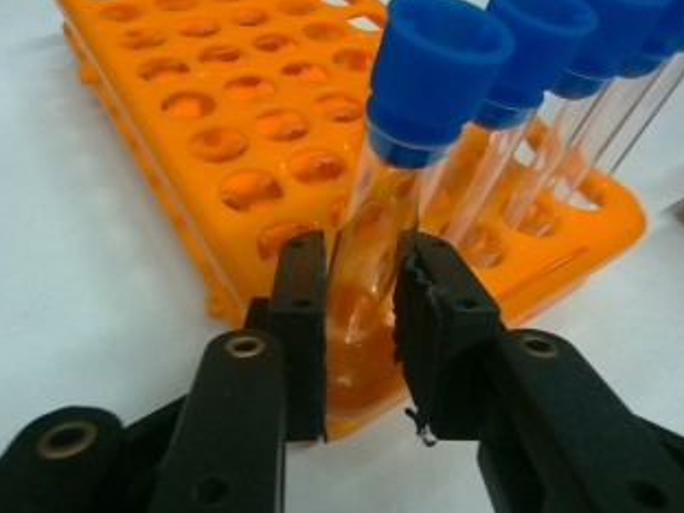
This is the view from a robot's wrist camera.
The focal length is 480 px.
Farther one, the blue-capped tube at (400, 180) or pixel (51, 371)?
Pixel (51, 371)
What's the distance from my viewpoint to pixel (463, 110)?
5.7 cm
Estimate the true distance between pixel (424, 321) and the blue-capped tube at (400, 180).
2.5 cm
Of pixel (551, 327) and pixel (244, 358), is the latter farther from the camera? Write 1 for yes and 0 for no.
0
